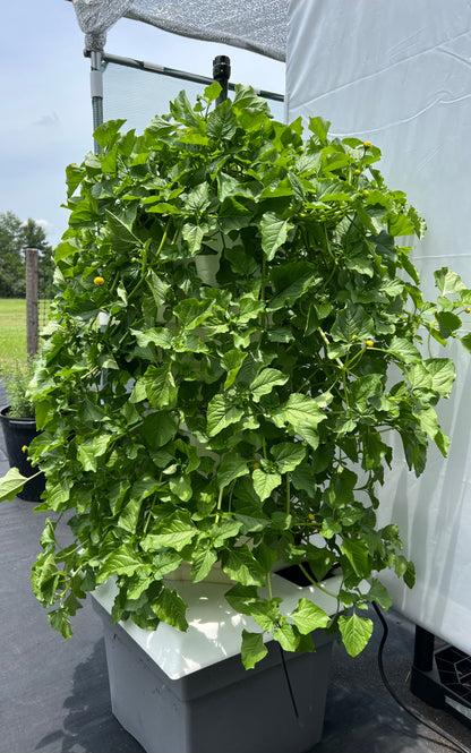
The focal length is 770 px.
- What's the green leaf at x=172, y=533's width? (Unit: feet)
- 0.3 feet
- Can you estimate how long the green leaf at x=172, y=533 is? (Unit: feet)
- 0.5 feet
